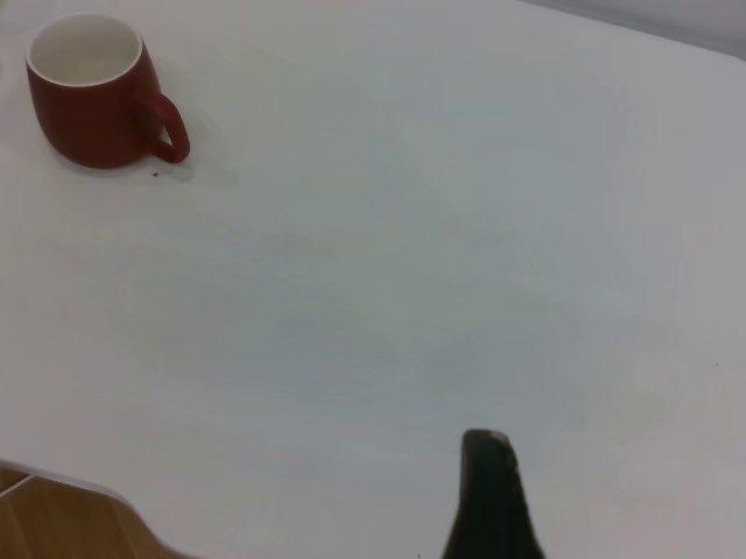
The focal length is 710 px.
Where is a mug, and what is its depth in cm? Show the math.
Location: (105, 113)
Endpoints: (42, 129), (154, 72)
Apparent span = √((154 - 42)² + (129 - 72)²) = 126 px
True span ≈ 9.4 cm
Depth = focal length × true span / apparent span = 710 × 9.4 / 126 = 53.0 cm
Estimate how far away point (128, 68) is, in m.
0.51
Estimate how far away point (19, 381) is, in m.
0.47
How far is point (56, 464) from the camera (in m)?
0.45
